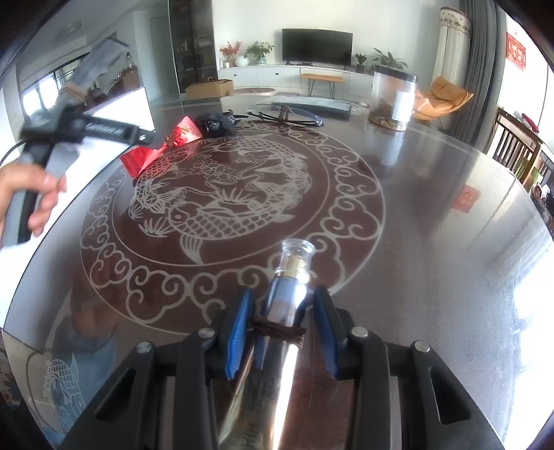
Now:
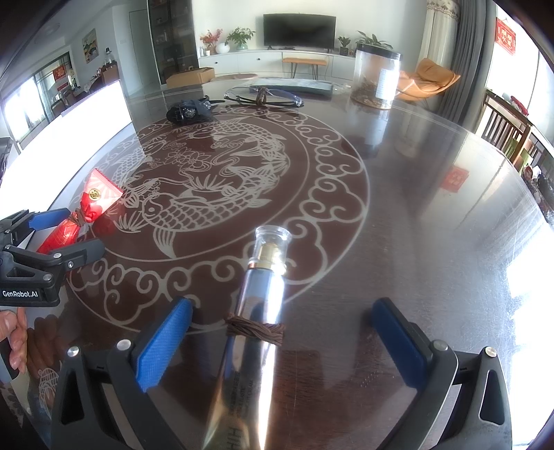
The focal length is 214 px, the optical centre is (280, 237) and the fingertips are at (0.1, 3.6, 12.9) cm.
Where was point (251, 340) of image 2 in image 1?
[275, 341]
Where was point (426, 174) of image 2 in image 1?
[438, 195]
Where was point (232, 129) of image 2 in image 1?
[256, 146]
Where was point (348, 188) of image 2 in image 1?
[365, 208]
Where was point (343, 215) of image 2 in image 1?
[360, 232]
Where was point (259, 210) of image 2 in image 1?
[284, 225]
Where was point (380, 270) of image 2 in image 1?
[392, 283]
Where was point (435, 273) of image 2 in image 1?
[443, 288]
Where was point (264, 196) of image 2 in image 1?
[288, 212]
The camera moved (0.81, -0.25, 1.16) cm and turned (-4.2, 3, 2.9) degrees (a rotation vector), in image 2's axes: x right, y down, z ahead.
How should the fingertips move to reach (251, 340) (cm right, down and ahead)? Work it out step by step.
Match in image 1: (275, 341)
Lens distortion: too large to triangulate
Depth by eye ~ 8.4 cm
Right of the camera ~ -1.3 cm
Down from the camera ~ 4.4 cm
From the fingertips = (right, down, depth) - fingertips = (-1.3, 4.4, 8.4) - (0.1, 3.6, 12.9) = (-1.4, 0.8, -4.5) cm
If I closed now, would that point be between the fingertips? maybe
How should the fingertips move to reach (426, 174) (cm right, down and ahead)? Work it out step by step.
Match in image 1: (438, 195)
Lens distortion: too large to triangulate
Depth by eye ~ 19.1 cm
Right of the camera ~ 16.2 cm
Down from the camera ~ -7.1 cm
From the fingertips = (right, down, depth) - fingertips = (16.2, -7.1, 19.1) - (0.1, 3.6, 12.9) = (16.1, -10.7, 6.2) cm
If I closed now, would that point be between the fingertips? no
